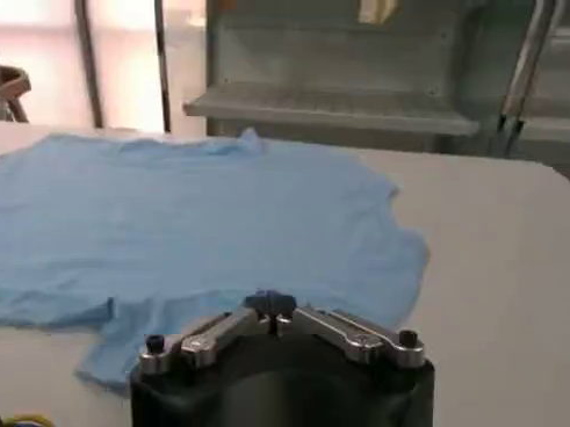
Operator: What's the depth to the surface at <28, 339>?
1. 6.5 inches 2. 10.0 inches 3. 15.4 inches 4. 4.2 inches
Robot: 2. 10.0 inches
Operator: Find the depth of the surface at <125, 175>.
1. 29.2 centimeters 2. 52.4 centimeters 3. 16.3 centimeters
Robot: 2. 52.4 centimeters
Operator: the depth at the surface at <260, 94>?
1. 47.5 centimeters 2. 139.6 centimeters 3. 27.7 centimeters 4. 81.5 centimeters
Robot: 2. 139.6 centimeters
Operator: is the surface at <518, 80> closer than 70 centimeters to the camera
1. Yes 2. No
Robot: 2. No
